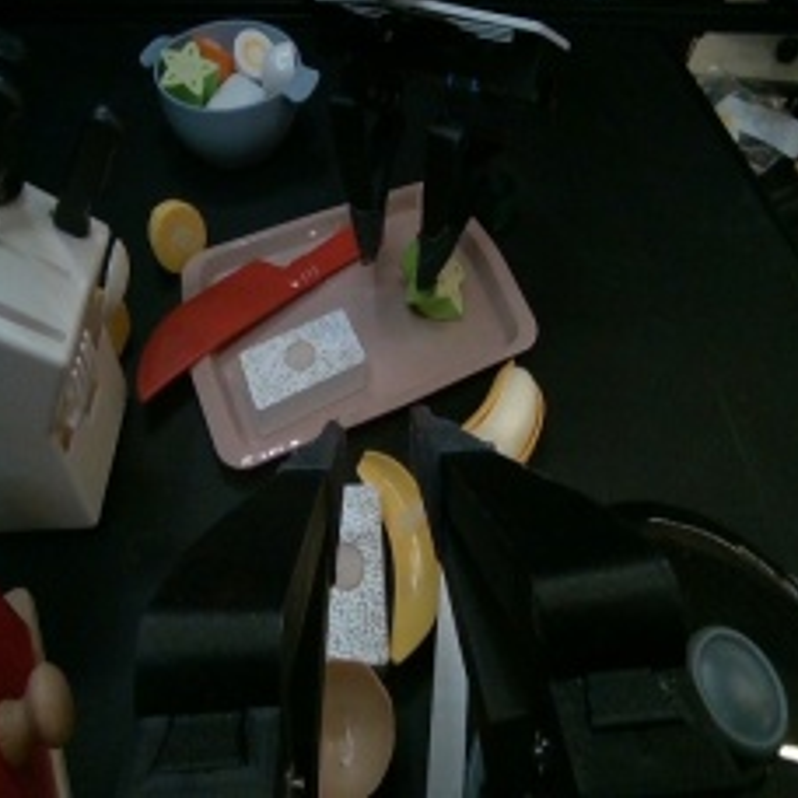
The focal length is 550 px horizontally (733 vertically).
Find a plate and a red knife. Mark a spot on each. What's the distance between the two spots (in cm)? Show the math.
Plate: pixel (411, 358), depth ≈ 39.1 cm
Red knife: pixel (229, 309), depth ≈ 39.6 cm
Gap in the image plane ≈ 13.3 cm
Depth gap = 39.6 - 39.1 = 0.5 cm
Straight-line distance = √(gap in the image plane² + depth gap²) = √(13.3² + 0.5²) = 13.3 cm
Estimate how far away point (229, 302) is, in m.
0.399
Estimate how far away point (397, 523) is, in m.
0.303
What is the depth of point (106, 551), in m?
0.315
